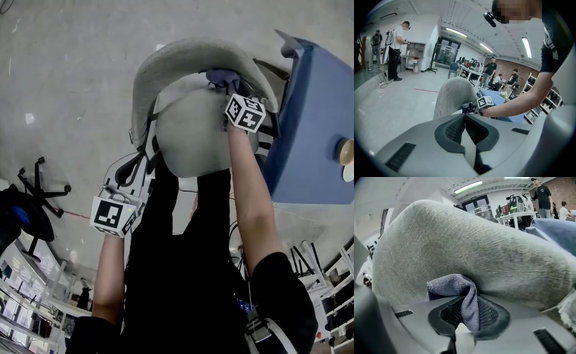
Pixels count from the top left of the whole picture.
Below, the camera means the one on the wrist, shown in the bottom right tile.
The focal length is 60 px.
> Would the spot at pixel column 493, row 219 be farther from the viewpoint than the spot at pixel column 495, row 206?
(A) Yes (B) No
(B) No
> Is the spot at pixel column 467, row 209 in excess of 5.9 feet from the lens?
(A) No (B) Yes
(B) Yes
> How far off is the spot at pixel column 481, row 205 from whoever took this picture?
(A) 10 feet (B) 5 feet (C) 44 feet (D) 21 feet
(A) 10 feet
